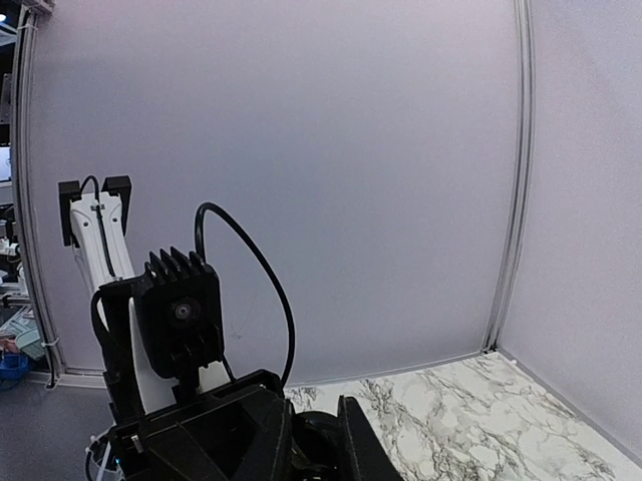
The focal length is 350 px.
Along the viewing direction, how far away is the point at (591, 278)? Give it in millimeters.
520 millimeters
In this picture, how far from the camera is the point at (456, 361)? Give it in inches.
28 inches
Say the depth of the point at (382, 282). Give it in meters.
0.69 meters
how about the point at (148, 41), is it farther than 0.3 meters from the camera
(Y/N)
Y
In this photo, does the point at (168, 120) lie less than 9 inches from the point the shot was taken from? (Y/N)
N
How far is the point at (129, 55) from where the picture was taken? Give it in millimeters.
475 millimeters
